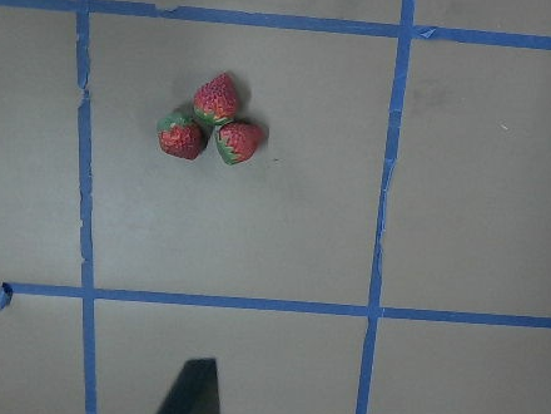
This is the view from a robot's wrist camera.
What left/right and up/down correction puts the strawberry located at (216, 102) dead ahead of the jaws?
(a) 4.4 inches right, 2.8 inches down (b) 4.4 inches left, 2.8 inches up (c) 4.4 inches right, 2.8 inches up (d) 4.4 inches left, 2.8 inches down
b
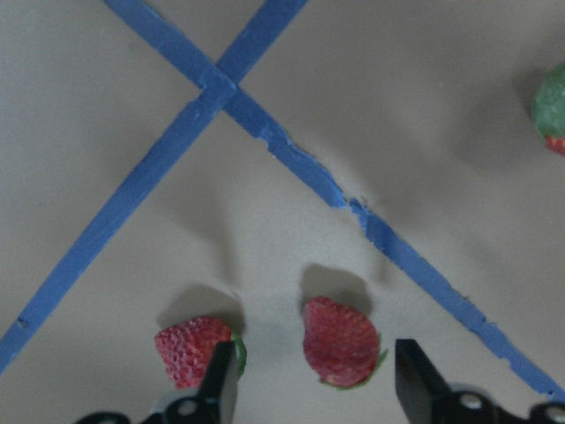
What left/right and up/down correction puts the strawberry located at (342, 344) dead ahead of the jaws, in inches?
0.4 inches right, 0.3 inches up
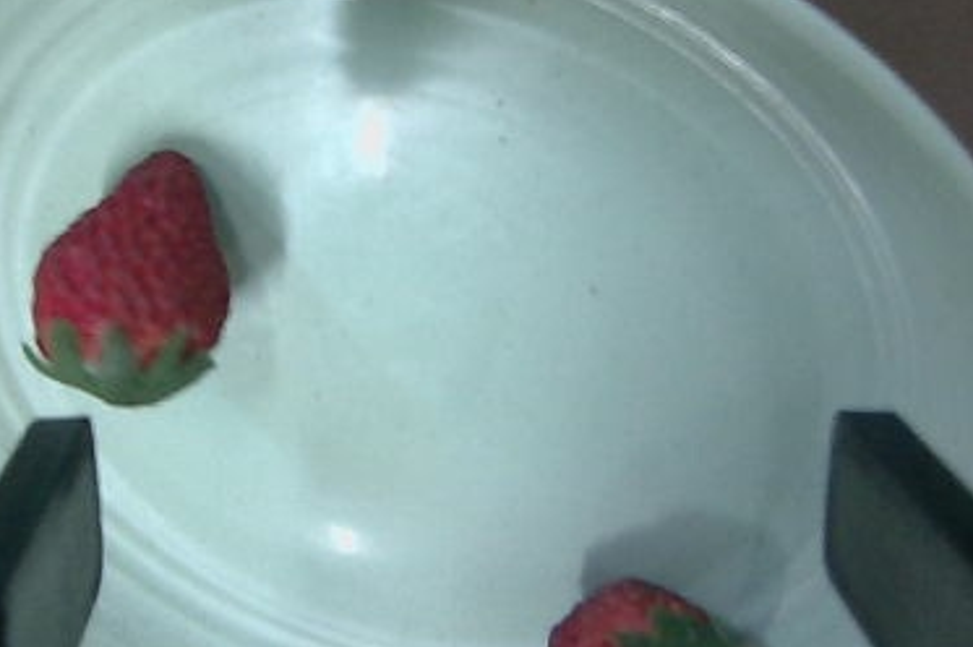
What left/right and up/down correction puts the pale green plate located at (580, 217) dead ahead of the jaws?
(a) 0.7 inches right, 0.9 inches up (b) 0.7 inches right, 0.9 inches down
a
